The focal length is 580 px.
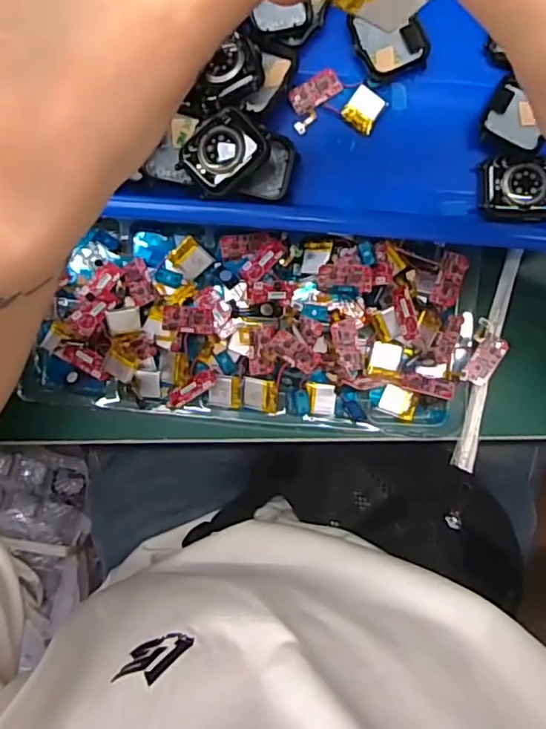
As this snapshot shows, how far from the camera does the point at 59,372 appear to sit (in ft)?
1.13

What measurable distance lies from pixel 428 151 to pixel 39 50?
0.819 ft

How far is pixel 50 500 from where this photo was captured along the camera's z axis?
873mm

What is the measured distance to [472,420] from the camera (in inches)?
13.27

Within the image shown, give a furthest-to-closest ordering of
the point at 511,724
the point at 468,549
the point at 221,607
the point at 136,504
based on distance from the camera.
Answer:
the point at 136,504
the point at 468,549
the point at 221,607
the point at 511,724

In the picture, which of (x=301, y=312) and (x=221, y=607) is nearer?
(x=221, y=607)

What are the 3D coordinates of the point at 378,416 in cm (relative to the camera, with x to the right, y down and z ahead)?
(6.2, 3.0, 34.0)

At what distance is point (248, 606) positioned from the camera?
0.968ft

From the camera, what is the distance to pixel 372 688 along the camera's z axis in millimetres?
260

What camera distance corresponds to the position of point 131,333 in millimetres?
331

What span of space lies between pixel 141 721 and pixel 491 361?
24.7 centimetres

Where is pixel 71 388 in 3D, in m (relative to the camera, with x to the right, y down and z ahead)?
(-0.118, 0.014, 0.343)

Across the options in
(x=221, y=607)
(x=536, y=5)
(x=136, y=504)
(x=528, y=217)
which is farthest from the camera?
(x=136, y=504)

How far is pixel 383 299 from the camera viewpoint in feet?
1.07

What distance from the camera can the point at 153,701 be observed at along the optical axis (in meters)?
0.23

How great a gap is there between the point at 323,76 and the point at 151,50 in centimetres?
22.5

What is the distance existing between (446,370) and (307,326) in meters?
0.08

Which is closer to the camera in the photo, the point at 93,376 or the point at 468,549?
the point at 93,376

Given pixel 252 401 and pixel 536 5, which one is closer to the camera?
pixel 536 5

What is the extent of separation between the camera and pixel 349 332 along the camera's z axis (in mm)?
328

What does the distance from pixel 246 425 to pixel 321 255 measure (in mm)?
109

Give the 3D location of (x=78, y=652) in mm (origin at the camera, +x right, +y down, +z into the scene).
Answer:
(-98, 144, 293)

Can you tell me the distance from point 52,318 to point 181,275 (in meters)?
0.08
